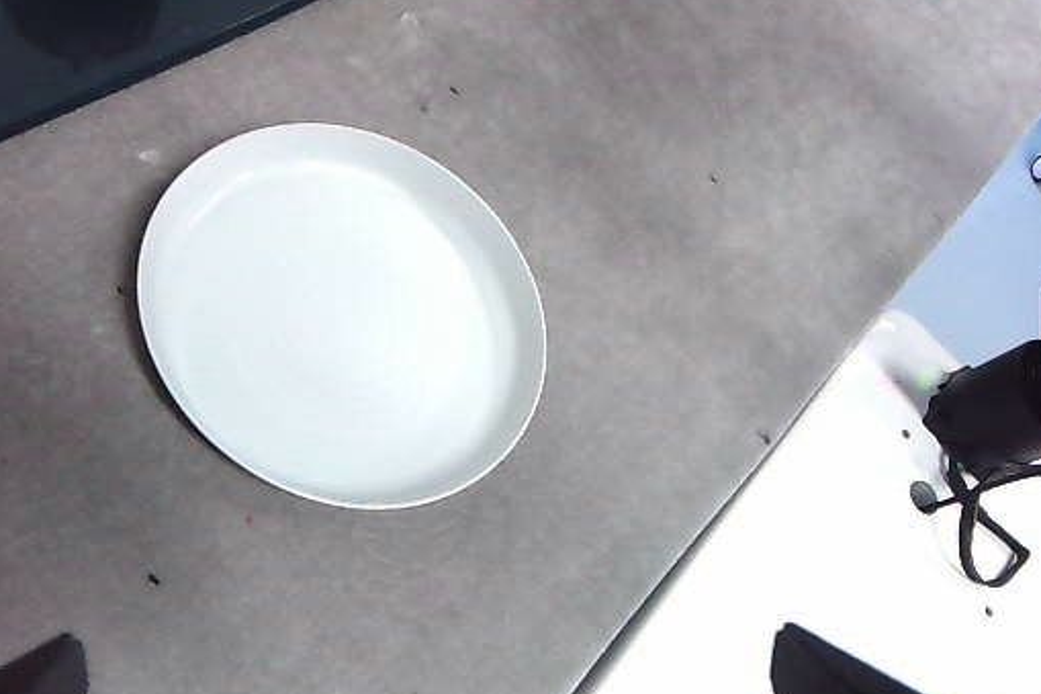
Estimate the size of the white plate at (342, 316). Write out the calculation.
Real size ≈ 18.8 cm
Edge pixels: (165, 198), (520, 435)
Apparent size = √((520 - 165)² + (435 - 198)²) = 427 px
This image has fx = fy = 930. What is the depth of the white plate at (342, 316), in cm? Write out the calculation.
Depth = focal length · real size / apparent size = 930 · 18.8 / 427 = 40.9 cm
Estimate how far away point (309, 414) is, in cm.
40.1
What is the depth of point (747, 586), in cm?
46.0
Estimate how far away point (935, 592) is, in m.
0.504
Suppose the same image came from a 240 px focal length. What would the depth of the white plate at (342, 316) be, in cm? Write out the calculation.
Depth = focal length · real size / apparent size = 240 · 18.8 / 427 = 10.6 cm
